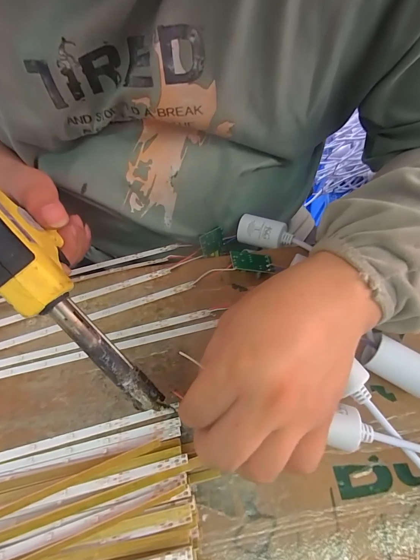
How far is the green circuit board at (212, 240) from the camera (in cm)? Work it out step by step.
Opposite edges: (217, 227), (217, 256)
Real span ≈ 2.9 cm
Span in pixels = 256 − 227 = 29 px
Focal length ≈ 290 px
Depth = focal length × real span ÷ span in pixels = 290 × 2.9 ÷ 29 = 29.0 cm
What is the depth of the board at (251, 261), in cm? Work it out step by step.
Opposite edges: (230, 259), (273, 265)
Real span ≈ 3.8 cm
Span in pixels = √((273 − 230)² + (265 − 259)²) = 43 px
Depth = focal length × real span ÷ span in pixels = 290 × 3.8 ÷ 43 = 25.6 cm
